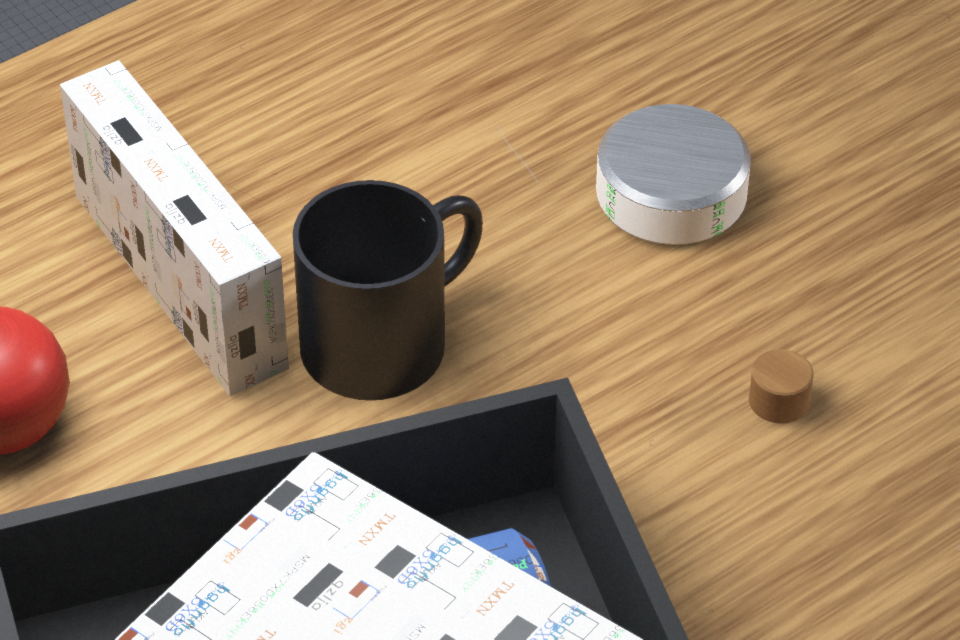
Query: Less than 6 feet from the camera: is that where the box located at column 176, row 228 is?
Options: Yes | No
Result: Yes
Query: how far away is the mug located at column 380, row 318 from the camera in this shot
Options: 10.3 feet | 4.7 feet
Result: 4.7 feet
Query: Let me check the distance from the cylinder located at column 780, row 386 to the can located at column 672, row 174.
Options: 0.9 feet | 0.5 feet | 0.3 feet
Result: 0.5 feet
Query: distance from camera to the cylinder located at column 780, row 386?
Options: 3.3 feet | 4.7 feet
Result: 4.7 feet
